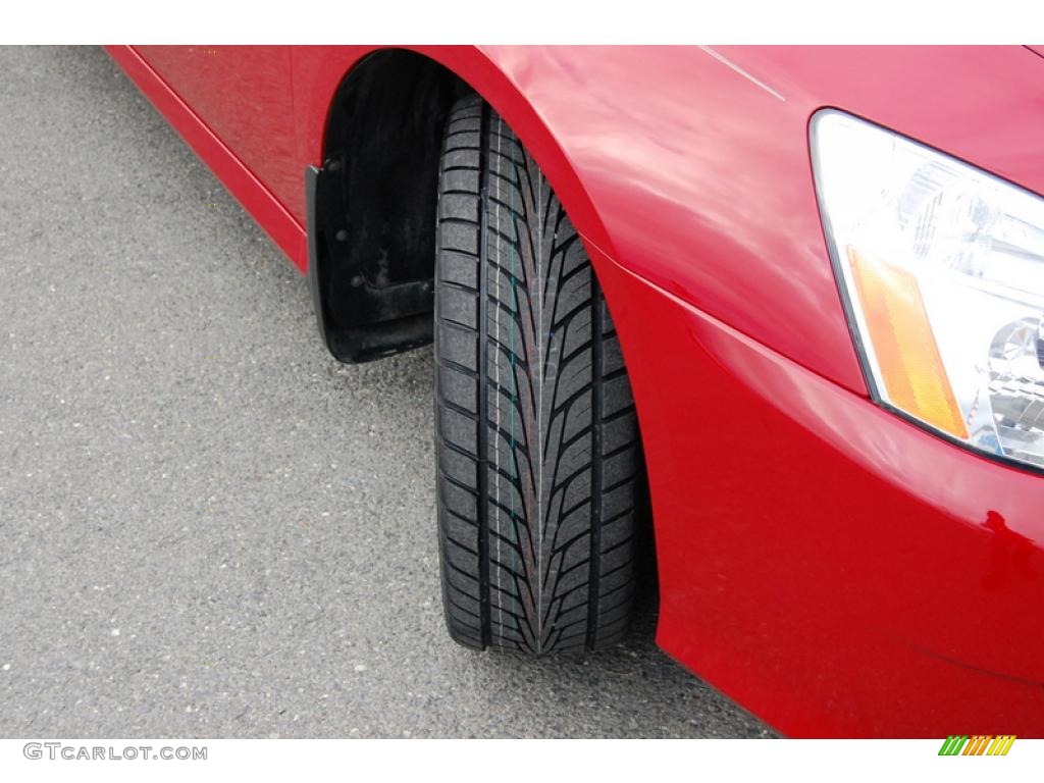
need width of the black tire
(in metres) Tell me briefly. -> Looks like 0.20 metres.
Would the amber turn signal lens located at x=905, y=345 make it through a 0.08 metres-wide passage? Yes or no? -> yes
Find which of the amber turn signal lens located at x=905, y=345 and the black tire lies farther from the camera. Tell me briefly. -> Farther: the black tire
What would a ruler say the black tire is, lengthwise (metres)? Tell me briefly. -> 0.57 metres, roughly.
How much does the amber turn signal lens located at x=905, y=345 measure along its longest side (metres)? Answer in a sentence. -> I'd guess 0.18 metres.
